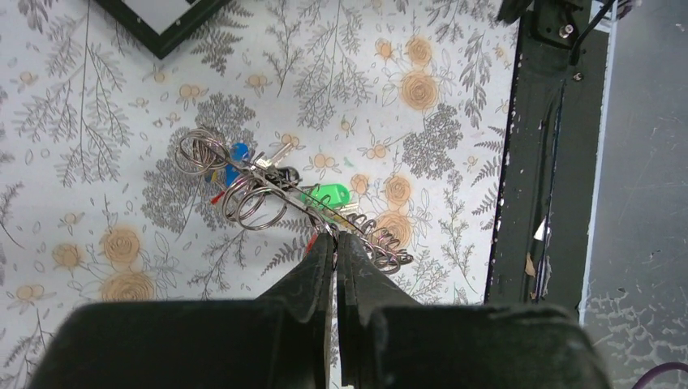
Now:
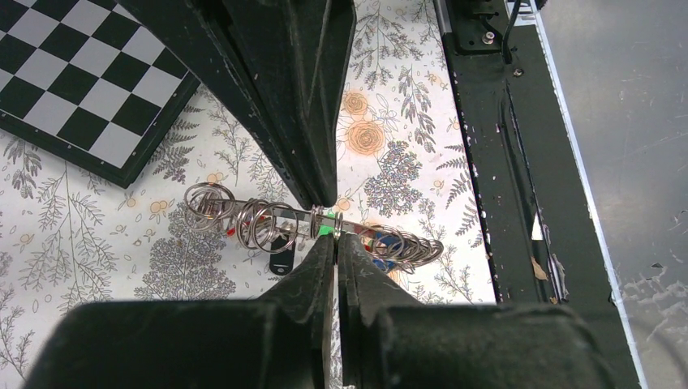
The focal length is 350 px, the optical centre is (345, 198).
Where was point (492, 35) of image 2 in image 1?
[570, 29]
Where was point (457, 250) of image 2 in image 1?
[468, 227]
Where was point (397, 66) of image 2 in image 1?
[471, 28]
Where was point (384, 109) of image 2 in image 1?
[445, 68]
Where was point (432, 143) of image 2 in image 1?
[479, 119]
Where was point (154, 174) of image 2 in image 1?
[191, 54]
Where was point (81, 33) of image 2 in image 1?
out of view
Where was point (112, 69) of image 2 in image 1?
out of view
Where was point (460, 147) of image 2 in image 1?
[502, 132]
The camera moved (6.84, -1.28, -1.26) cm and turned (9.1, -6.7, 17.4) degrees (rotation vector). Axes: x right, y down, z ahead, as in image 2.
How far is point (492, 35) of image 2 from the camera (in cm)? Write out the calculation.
Match in image 1: (570, 29)
Lens distortion: small
Without the rotation = (570, 29) rotated by (-9.1, 6.7, -17.4) degrees = (557, 19)
Disparity in x = 557 - 492 = 65 px
Pixels from centre = 557 - 345 = 212 px
Depth = (focal length * move right - pixels from centre * move ahead) / disparity = (350 * 6.84 - 212 * (-1.26)) / 65 = (2394 - (-267.12)) / 65 = 2661.12 / 65 = 40.9 cm
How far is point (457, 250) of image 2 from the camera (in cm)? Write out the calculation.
Match in image 1: (468, 227)
Lens distortion: small
Without the rotation = (468, 227) rotated by (-9.1, 6.7, -17.4) degrees = (530, 239)
Disparity in x = 530 - 457 = 73 px
Pixels from centre = 530 - 345 = 185 px
Depth = (focal length * move right - pixels from centre * move ahead) / disparity = (350 * 6.84 - 185 * (-1.26)) / 73 = (2394 - (-233.1)) / 73 = 2627.1 / 73 = 36.0 cm
